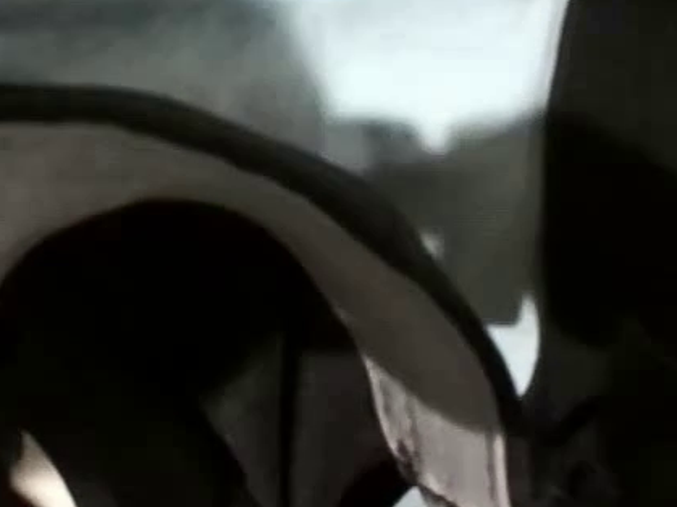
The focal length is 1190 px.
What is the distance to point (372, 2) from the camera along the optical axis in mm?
185

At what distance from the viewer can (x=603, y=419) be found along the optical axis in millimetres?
173

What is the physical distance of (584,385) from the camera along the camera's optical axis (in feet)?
0.65

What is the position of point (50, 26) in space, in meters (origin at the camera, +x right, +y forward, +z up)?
(-0.042, 0.169, 0.033)

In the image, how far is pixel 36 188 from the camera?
0.14 meters

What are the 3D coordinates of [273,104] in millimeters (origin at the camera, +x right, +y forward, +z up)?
(-10, 184, 23)

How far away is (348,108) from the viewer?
0.19 m

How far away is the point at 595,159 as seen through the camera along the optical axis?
196 millimetres

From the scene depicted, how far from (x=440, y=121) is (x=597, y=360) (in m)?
0.04

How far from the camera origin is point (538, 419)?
20.5cm

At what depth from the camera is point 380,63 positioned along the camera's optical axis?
0.19m

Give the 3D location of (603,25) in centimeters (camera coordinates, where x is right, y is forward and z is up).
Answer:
(3.9, 19.4, 3.5)

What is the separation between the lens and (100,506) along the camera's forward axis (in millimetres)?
184
